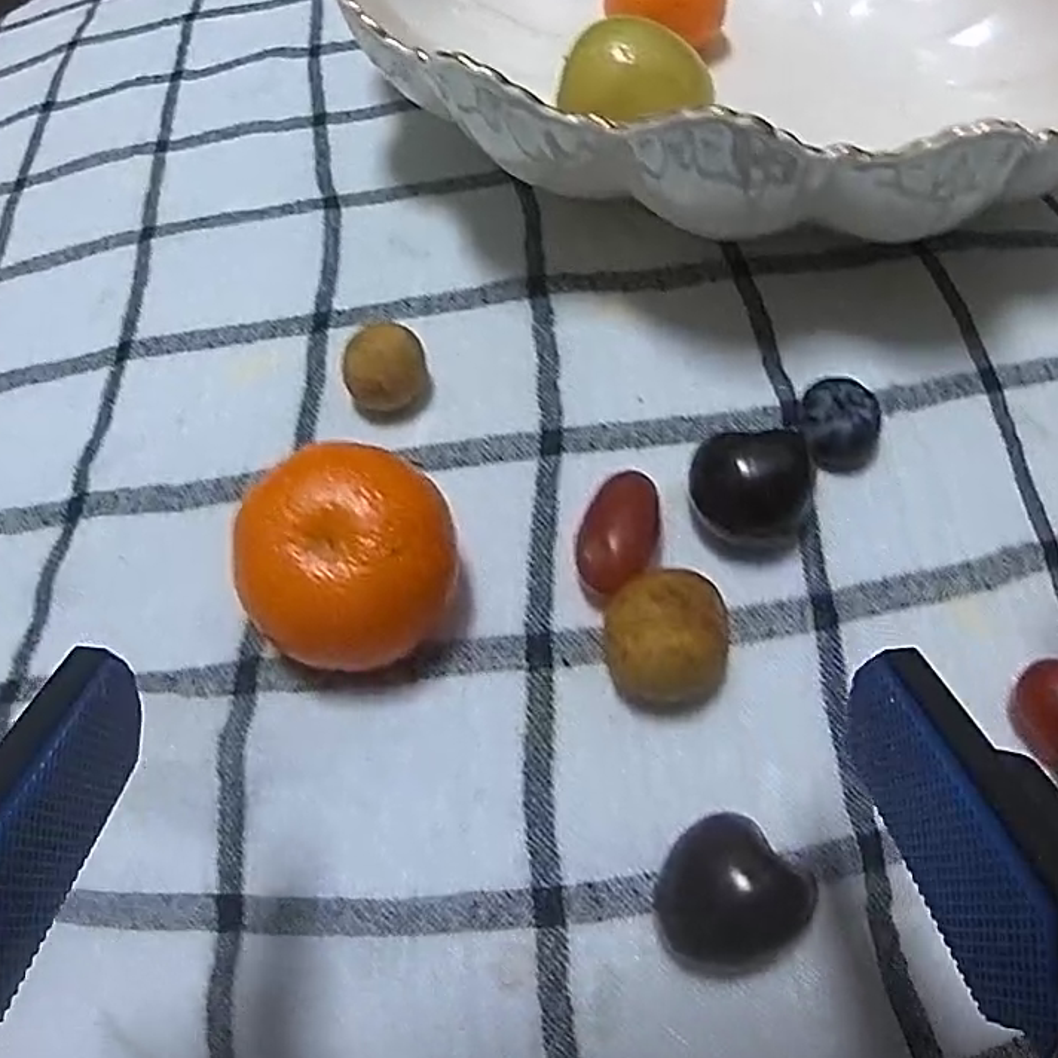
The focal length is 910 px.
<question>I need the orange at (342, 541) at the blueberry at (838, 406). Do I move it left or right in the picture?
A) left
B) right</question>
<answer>B</answer>
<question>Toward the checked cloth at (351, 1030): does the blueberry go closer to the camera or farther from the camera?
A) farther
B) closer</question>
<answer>B</answer>
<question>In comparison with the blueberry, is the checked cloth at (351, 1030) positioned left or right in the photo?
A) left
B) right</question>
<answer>A</answer>
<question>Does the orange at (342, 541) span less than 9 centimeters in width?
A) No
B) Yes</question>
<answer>B</answer>
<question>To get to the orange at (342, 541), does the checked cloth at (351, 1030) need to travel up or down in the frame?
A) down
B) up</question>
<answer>B</answer>
